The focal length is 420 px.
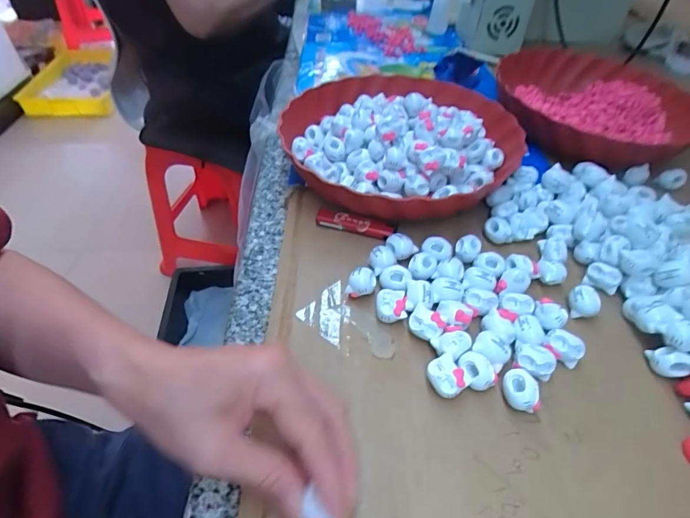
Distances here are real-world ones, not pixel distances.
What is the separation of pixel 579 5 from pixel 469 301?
72.6 centimetres

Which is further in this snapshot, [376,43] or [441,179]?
[376,43]

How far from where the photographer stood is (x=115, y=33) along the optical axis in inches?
30.59

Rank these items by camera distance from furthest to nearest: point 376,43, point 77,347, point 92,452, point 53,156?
point 53,156 → point 376,43 → point 92,452 → point 77,347

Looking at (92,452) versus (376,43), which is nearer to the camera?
(92,452)

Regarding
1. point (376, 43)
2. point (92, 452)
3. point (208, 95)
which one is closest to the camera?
point (92, 452)

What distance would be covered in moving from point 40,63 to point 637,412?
257.8 cm

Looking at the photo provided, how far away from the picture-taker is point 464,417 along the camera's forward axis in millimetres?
272

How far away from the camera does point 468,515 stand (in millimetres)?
233

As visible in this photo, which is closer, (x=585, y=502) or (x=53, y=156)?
(x=585, y=502)

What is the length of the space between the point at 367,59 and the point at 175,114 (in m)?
0.43

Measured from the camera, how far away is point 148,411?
7.88 inches

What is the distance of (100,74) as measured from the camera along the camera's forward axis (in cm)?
193.7

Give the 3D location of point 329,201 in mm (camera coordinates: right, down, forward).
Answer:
(-14, -54, 392)

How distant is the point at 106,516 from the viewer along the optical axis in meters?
0.33

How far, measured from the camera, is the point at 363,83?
0.49 meters

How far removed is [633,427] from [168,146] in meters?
0.94

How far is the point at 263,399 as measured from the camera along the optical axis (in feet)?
0.65

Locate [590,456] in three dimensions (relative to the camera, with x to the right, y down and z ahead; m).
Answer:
(0.152, 0.122, 0.259)

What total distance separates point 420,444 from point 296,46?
65.2 cm

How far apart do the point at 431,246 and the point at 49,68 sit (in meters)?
2.35

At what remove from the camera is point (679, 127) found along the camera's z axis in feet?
1.71

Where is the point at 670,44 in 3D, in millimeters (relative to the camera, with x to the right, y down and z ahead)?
(528, -349, 678)
